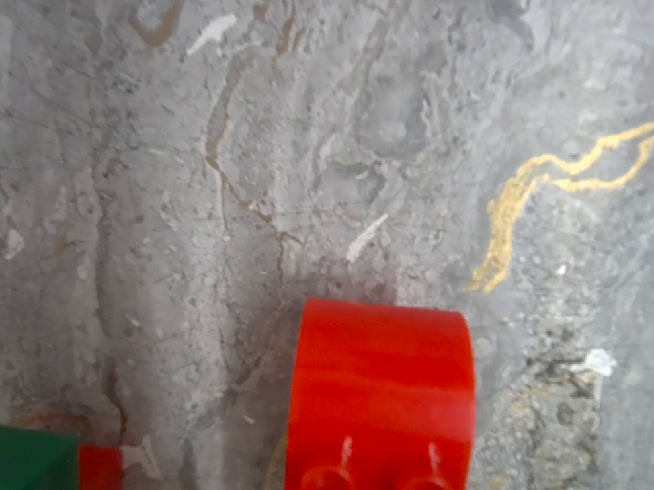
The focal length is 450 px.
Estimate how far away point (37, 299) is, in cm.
11.2
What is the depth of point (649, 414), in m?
0.114
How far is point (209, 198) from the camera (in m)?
0.106
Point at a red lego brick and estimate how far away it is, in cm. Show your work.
Pixel: (382, 411)
Opposite edges: (287, 447), (468, 466)
Span in the image = √((468 − 287)² + (466 − 447)²) = 182 px
True span ≈ 2.9 cm
Depth = focal length × true span / span in the image = 450 × 2.9 / 182 = 7.2 cm
